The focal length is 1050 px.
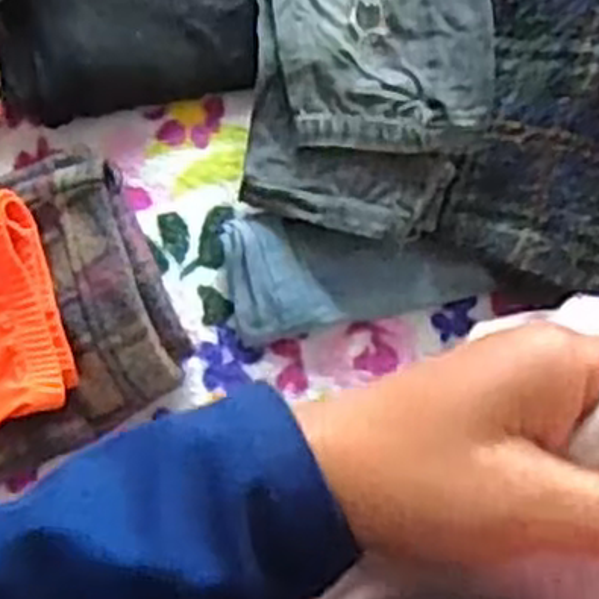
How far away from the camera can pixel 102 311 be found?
62.8 centimetres

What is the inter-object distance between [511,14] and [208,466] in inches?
19.23

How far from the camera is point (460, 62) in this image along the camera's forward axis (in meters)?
0.638

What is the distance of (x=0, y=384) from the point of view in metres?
0.616

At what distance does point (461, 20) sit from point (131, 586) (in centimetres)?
45.8

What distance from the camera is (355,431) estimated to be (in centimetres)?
28.6

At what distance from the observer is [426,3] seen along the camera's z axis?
0.651 metres

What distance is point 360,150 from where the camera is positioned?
2.151 feet

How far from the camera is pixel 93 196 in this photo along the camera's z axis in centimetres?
63.3

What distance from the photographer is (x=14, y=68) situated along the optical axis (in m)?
0.667

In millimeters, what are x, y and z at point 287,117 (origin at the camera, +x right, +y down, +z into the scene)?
(-8, -116, 668)

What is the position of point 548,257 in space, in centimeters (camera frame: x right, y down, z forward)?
(14.3, -2.7, 65.1)

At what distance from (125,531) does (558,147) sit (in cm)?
44.9

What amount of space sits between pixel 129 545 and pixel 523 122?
0.463 metres

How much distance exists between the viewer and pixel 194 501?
0.943 feet

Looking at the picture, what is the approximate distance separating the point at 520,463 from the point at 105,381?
395 millimetres

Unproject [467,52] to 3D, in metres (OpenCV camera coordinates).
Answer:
(0.099, -0.148, 0.637)

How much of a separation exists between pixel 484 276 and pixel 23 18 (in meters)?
0.346
